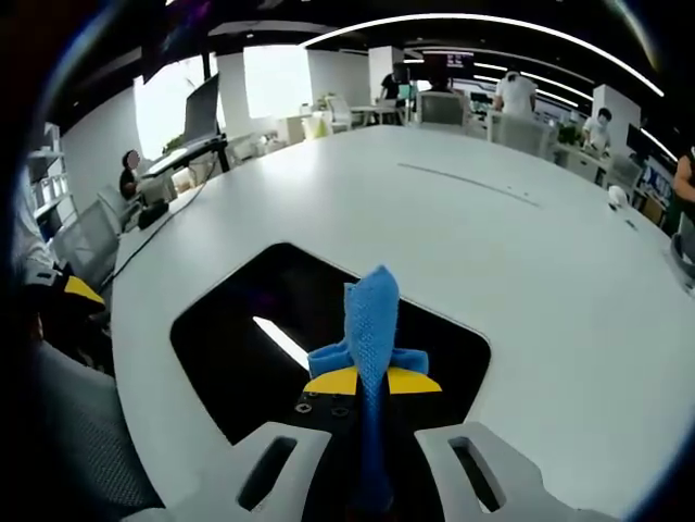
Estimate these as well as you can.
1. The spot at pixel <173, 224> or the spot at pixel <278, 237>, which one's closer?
the spot at pixel <278, 237>
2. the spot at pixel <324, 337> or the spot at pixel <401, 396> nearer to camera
It looks like the spot at pixel <401, 396> is nearer.
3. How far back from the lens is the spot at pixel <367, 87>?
The depth is 4722 millimeters.
